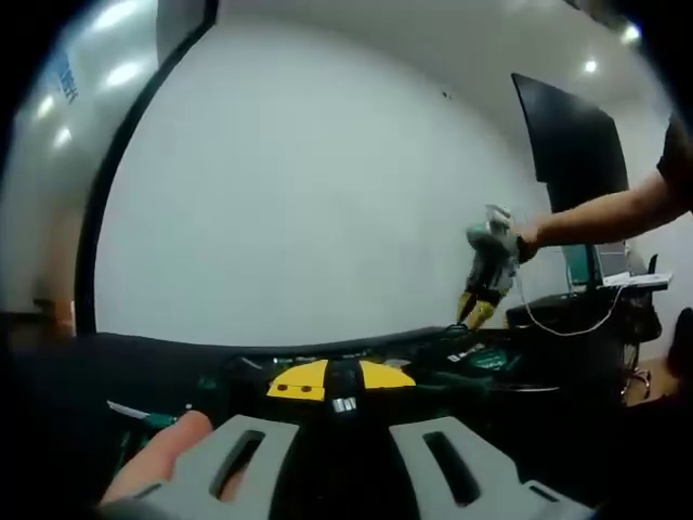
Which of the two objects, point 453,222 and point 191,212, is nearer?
point 191,212

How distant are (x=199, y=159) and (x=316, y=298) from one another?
0.57 m

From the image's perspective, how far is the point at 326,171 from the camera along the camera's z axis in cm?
74.0

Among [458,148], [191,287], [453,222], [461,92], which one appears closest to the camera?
[191,287]

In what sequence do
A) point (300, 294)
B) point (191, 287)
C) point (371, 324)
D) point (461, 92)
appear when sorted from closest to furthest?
point (191, 287) → point (300, 294) → point (371, 324) → point (461, 92)

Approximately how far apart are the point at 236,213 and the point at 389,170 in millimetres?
603

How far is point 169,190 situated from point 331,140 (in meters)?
0.59

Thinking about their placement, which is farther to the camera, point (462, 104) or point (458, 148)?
point (462, 104)

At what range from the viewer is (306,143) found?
72.2cm

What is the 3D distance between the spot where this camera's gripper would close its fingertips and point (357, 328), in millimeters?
610

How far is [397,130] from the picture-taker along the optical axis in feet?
3.11

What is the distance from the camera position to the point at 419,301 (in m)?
0.84

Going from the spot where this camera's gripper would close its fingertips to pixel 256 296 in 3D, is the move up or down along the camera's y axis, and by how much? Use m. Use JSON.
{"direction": "down", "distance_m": 0.050}

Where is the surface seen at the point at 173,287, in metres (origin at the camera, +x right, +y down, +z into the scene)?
(-0.475, 0.076, 0.477)

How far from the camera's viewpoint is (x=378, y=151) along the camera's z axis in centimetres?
86.4

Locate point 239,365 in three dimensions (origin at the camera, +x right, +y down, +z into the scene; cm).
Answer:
(-16.1, 15.4, 27.9)

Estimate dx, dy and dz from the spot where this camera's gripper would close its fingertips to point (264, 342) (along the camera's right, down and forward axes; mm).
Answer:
(-236, 181, 450)

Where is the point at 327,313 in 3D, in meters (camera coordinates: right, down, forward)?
(-0.070, 0.162, 0.672)

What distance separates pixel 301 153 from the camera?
2.322ft

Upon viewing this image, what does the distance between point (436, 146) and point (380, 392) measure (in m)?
1.28

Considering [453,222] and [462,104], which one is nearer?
[453,222]

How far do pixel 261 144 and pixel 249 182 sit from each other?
5.89 inches

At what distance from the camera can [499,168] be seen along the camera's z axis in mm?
1439

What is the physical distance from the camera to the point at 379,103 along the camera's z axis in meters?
0.93

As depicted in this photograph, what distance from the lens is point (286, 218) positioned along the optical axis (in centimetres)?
65.6

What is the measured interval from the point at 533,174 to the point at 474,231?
2830 mm

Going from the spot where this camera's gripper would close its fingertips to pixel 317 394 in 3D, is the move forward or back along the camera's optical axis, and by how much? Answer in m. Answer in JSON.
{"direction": "back", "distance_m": 0.052}
